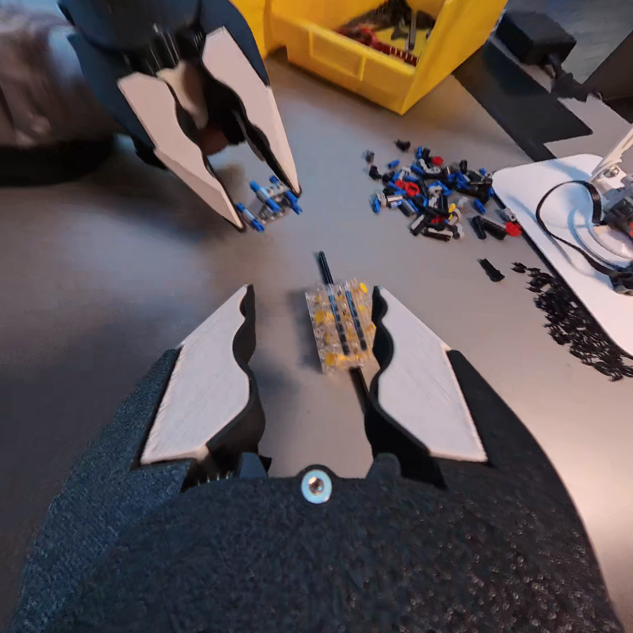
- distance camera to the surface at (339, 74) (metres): 0.33
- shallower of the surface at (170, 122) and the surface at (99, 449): surface at (99, 449)
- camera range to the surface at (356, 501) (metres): 0.05
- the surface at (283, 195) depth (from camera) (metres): 0.17
